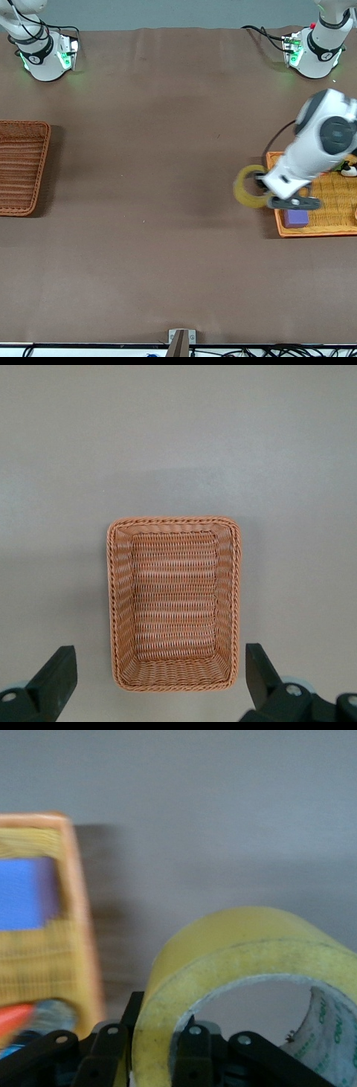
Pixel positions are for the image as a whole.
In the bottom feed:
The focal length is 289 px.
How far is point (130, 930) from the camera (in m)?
0.322
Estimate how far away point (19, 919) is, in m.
0.247
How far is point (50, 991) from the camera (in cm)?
32.3
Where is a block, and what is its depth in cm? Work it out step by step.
Position in the image: (1, 894)
Edge pixels: (5, 858), (9, 930)
Span in the image = √((9 − 5)² + (930 − 858)²) = 72 px
Actual span ≈ 6.1 cm
Depth = focal length × actual span ÷ span in the image = 289 × 6.1 ÷ 72 = 24.5 cm
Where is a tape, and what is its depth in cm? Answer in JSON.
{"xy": [265, 946], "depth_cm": 10.6}
